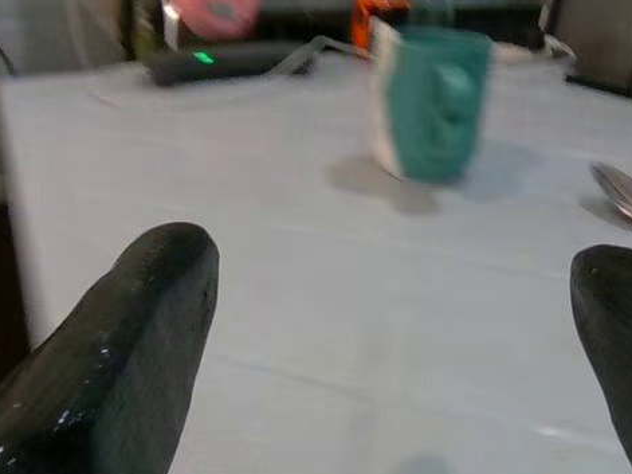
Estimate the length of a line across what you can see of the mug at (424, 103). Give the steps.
Actual size ≈ 7.0 cm
Edge pixels: (373, 98), (481, 110)
Apparent size = √((481 − 373)² + (110 − 98)²) = 109 px
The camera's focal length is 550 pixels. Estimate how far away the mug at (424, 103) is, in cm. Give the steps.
Depth = focal length × actual size / apparent size = 550 × 7.0 / 109 = 35.3 cm
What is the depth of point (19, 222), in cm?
32.7
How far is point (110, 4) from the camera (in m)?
0.95
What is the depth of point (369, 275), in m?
0.27
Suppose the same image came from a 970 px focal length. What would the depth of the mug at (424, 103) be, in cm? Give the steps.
Depth = focal length × actual size / apparent size = 970 × 7.0 / 109 = 62.3 cm
